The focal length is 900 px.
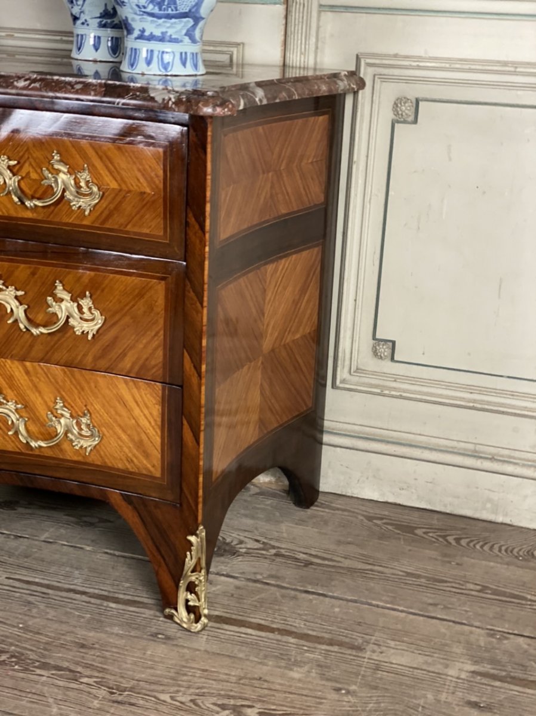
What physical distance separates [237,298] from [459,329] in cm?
57

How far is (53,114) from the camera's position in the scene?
4.23 feet

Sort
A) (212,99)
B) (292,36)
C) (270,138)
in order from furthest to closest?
(292,36)
(270,138)
(212,99)

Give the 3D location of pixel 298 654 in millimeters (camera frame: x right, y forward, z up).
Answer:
(47, 1376, -453)

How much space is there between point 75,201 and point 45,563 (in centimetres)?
67

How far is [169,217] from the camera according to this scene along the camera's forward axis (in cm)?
128

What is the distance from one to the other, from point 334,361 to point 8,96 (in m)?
0.86

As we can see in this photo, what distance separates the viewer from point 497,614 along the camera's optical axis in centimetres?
150

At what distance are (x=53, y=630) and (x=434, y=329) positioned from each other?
912 mm

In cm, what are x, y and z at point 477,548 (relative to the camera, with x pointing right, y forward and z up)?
(40, 172, -37)

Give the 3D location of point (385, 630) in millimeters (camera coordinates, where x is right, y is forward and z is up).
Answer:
(189, 1447, -439)

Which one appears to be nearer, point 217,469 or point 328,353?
point 217,469

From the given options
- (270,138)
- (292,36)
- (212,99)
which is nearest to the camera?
(212,99)

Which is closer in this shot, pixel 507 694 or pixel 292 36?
pixel 507 694

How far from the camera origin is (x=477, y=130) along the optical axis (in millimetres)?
1667

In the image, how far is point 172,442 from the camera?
139 cm

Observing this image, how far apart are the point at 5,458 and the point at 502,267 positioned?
98 cm

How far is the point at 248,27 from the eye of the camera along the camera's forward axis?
174 centimetres

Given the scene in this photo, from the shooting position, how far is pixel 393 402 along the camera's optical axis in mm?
1852

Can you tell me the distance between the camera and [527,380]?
1.76 m

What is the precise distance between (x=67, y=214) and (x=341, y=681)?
0.79 metres

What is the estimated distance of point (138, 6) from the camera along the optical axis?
1340 mm
